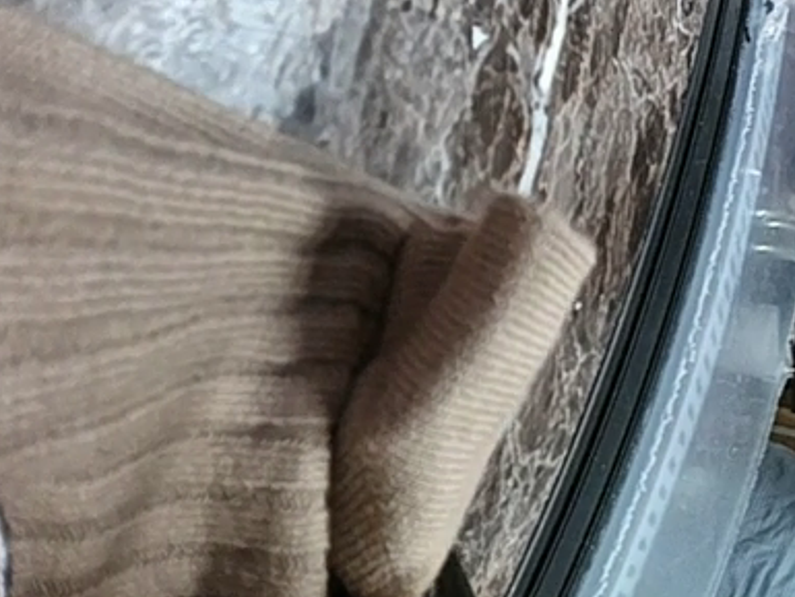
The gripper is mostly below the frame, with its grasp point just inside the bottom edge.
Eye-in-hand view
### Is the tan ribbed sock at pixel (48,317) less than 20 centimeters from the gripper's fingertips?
yes

